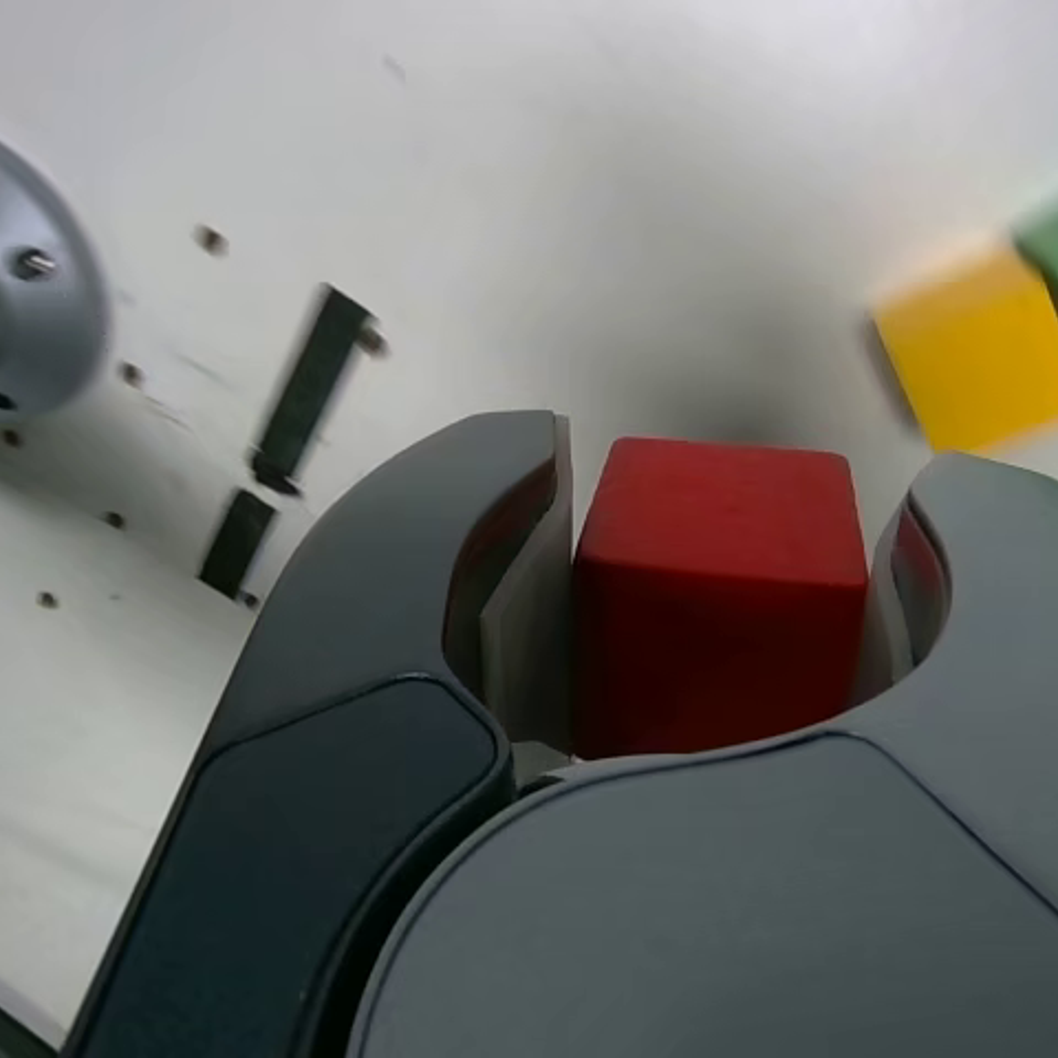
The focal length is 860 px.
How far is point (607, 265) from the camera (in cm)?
26.6
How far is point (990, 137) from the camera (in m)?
0.227
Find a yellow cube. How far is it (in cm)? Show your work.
Location: (977, 349)
Endpoints: (945, 271), (1012, 439)
Apparent span = sqrt((1012 - 945)^2 + (439 - 271)^2) = 181 px
Actual span ≈ 5.1 cm
Depth = focal length * actual span / apparent span = 860 * 5.1 / 181 = 24.2 cm
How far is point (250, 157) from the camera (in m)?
0.270
